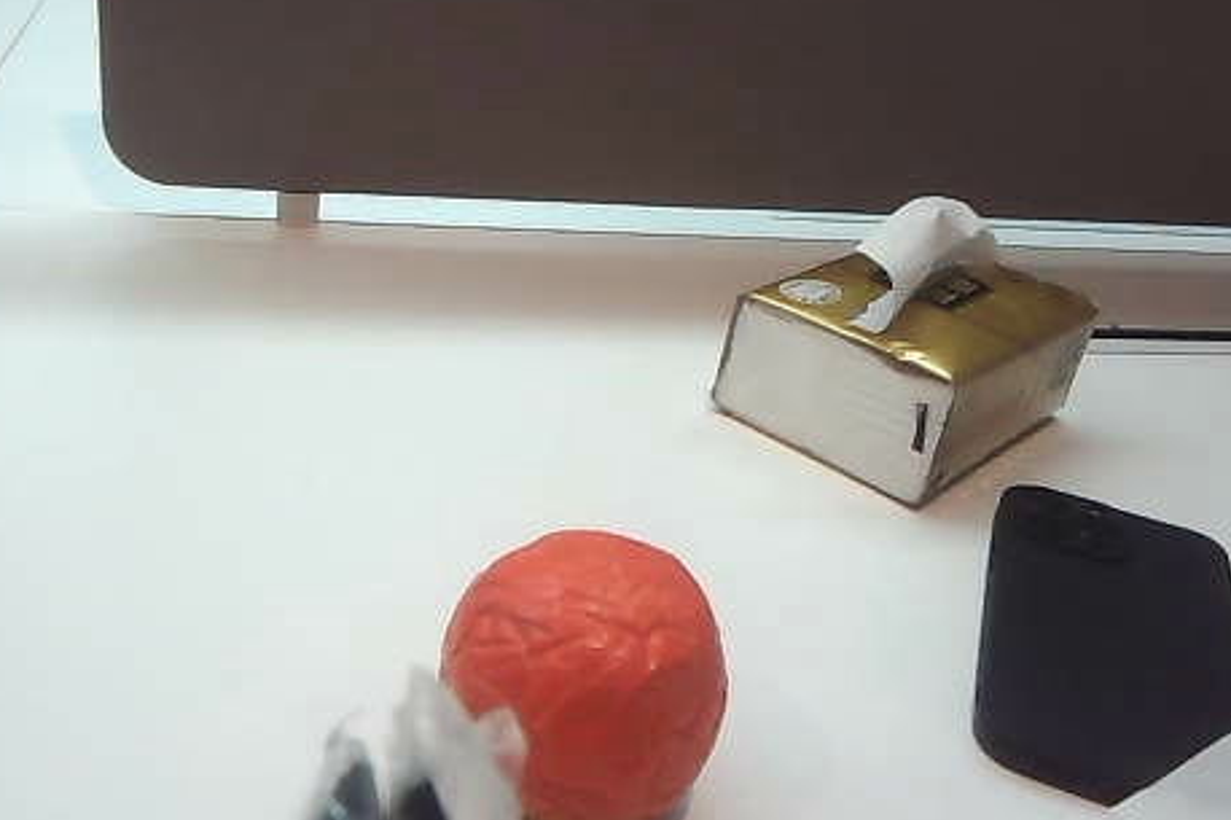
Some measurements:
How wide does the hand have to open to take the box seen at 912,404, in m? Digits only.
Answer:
0.092
